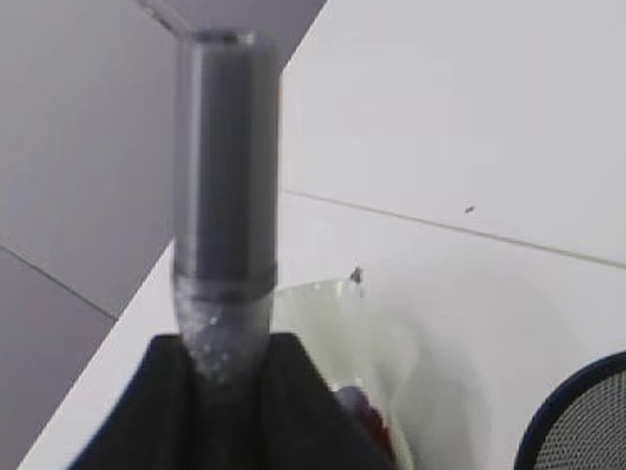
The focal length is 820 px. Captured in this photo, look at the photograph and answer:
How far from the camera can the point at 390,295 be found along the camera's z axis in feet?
1.77

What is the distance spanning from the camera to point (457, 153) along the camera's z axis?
0.57 meters

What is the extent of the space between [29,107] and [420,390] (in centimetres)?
86.0

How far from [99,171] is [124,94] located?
0.406 ft

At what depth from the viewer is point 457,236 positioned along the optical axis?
0.53 meters

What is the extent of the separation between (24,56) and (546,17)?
2.591 feet

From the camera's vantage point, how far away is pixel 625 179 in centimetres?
46.2

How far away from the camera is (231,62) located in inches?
3.55

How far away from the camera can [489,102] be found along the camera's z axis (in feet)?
1.90

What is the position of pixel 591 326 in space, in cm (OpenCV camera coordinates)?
(13.5, 4.4, 42.5)

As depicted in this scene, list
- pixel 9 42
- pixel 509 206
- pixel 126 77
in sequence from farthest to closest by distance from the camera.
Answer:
pixel 126 77
pixel 9 42
pixel 509 206

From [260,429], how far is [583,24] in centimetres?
51.4

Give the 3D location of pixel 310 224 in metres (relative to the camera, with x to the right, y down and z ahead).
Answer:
(-0.002, -0.008, 0.650)

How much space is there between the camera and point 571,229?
467 millimetres

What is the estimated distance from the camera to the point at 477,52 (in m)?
0.62

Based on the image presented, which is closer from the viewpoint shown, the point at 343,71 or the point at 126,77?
the point at 343,71

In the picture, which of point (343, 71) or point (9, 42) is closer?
point (343, 71)

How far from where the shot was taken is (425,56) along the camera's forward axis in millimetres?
668

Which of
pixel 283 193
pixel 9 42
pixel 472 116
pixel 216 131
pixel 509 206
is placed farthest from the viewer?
pixel 9 42

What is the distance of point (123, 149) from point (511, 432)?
0.92 meters

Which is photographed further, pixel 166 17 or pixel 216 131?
pixel 166 17

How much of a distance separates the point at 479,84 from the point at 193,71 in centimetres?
53.1

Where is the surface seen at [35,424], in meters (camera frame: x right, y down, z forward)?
(-0.439, 0.300, 1.289)
